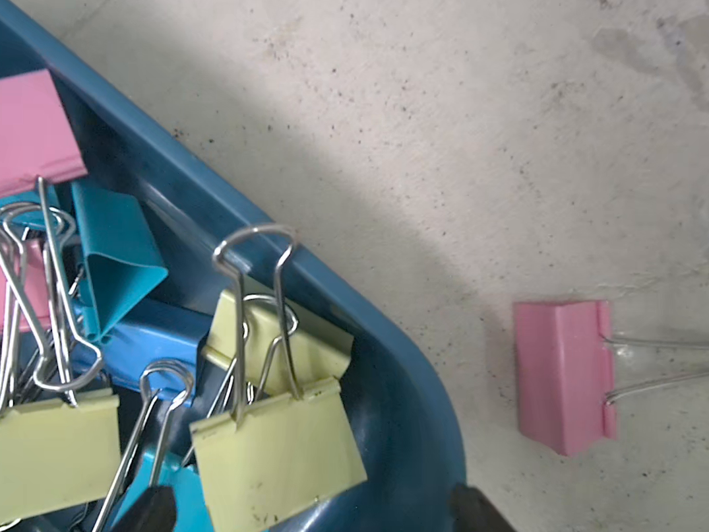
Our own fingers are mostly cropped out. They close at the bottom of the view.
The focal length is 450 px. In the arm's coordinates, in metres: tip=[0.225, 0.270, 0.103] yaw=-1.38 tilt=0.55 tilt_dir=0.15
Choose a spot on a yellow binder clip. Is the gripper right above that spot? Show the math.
Yellow binder clip: pixel (276, 453)
Going straight down, the gripper lands at: (310, 441)
Gap right in the picture: about -0.011 m
Gap up in the picture: about -0.003 m
Picture right, in the arm's axes = (cos(yaw), sin(yaw)) = (cos(-1.38), sin(-1.38)) = (0.190, -0.982)
Picture up, in the arm's axes = (-sin(yaw), cos(yaw)) = (0.982, 0.190)
Move = gap right * picture right + gap up * picture up = -0.011 * (0.190, -0.982) + (-0.003) * (0.982, 0.190) = (-0.005, 0.010) m
Target = tip + move = (0.225, 0.270) + (-0.005, 0.010) = (0.220, 0.280) m
Distance to move = sqrt((-0.005)^2 + 0.010^2) = 0.011 m
Lined up (within 0.02 m)? 0.011 < 0.02, so yes
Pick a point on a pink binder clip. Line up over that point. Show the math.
Pink binder clip: pixel (566, 395)
Going straight down, the gripper lands at: (310, 441)
Gap right in the picture: about 0.094 m
Gap up in the picture: about 0.012 m
Picture right, in the arm's axes = (cos(yaw), sin(yaw)) = (cos(-1.38), sin(-1.38)) = (0.190, -0.982)
Picture up, in the arm's axes = (-sin(yaw), cos(yaw)) = (0.982, 0.190)
Move = gap right * picture right + gap up * picture up = 0.094 * (0.190, -0.982) + 0.012 * (0.982, 0.190) = (0.030, -0.090) m
Target = tip + move = (0.225, 0.270) + (0.030, -0.090) = (0.255, 0.180) m
Distance to move = sqrt(0.030^2 + (-0.090)^2) = 0.095 m
Lined up already (within 0.02 m)? 0.095 >= 0.02, so no
